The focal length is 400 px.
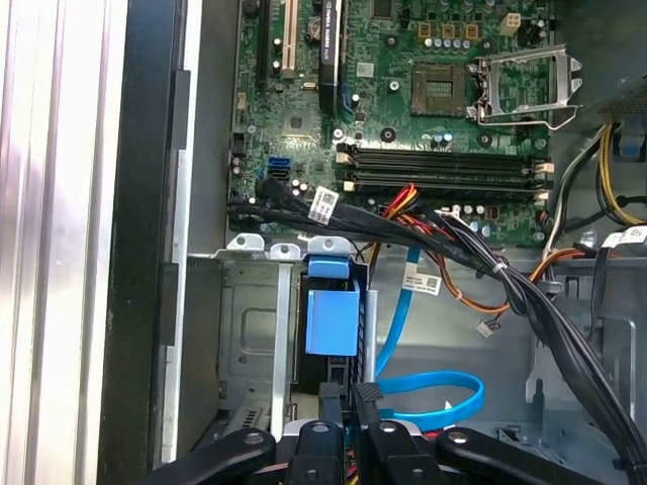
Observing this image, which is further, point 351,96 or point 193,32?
point 351,96

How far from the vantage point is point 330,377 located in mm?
169

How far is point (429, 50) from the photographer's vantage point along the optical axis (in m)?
0.31

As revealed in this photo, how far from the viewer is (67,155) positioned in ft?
1.08

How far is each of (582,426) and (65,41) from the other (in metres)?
0.49

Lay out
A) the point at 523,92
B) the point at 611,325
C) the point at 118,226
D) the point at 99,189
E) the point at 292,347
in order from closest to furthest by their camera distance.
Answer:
the point at 118,226, the point at 292,347, the point at 611,325, the point at 523,92, the point at 99,189

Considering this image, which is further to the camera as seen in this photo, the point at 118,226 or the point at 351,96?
the point at 351,96

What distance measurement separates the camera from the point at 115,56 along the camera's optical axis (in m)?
0.33

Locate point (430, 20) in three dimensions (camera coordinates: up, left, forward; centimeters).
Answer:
(17.9, -8.6, 31.4)

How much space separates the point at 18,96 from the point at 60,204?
0.10 metres

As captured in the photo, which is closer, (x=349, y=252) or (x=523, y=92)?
(x=349, y=252)

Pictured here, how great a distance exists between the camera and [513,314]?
31.8 centimetres

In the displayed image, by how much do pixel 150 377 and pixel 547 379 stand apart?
24.3 centimetres

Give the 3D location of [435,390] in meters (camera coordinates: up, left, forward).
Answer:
(-0.114, -0.091, 0.318)

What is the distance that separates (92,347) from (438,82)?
0.35 m

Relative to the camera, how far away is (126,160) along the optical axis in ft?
0.49

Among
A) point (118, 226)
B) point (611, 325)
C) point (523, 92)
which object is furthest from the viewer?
point (523, 92)

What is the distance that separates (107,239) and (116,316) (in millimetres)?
208

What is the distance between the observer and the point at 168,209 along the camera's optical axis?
0.15 meters

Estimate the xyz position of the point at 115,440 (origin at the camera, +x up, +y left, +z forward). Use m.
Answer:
(-0.071, 0.076, 0.146)

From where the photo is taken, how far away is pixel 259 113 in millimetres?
312

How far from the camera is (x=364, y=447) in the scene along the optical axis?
0.377ft

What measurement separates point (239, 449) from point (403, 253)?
0.24 metres
